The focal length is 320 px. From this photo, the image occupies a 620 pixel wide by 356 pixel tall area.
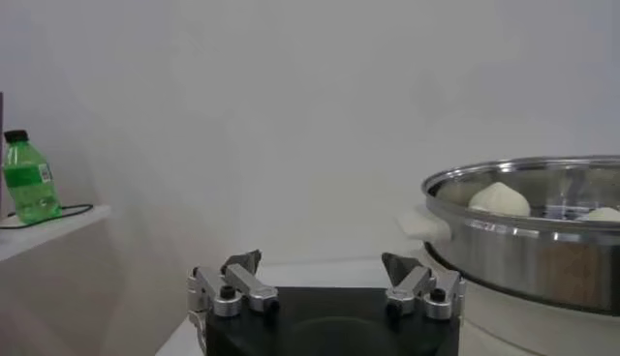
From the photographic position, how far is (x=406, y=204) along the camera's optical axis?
0.673 metres

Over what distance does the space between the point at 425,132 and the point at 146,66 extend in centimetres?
61.0

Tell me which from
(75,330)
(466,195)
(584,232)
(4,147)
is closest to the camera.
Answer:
(584,232)

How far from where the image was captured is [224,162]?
2.334ft

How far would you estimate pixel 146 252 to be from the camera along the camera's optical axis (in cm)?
79.4

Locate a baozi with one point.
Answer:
(500, 199)

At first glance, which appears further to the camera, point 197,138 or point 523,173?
point 197,138

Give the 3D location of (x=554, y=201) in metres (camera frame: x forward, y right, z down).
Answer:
(0.441, 0.340, 0.031)

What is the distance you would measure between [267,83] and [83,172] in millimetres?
511

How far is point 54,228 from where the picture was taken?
0.540 meters

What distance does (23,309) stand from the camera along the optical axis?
0.894 m

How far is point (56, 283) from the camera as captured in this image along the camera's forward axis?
85.9 cm

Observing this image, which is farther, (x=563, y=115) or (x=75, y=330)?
(x=75, y=330)

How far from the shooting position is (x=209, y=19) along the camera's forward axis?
649mm

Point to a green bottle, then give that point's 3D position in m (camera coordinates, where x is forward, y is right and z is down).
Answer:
(29, 182), at (0.566, -0.507, 0.005)

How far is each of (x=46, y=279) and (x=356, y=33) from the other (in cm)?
101.0

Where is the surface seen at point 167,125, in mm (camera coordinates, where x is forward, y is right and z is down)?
(712, -325, -121)

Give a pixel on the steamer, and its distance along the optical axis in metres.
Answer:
(523,237), 0.258 metres

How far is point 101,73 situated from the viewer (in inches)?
27.90

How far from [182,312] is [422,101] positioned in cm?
77.0
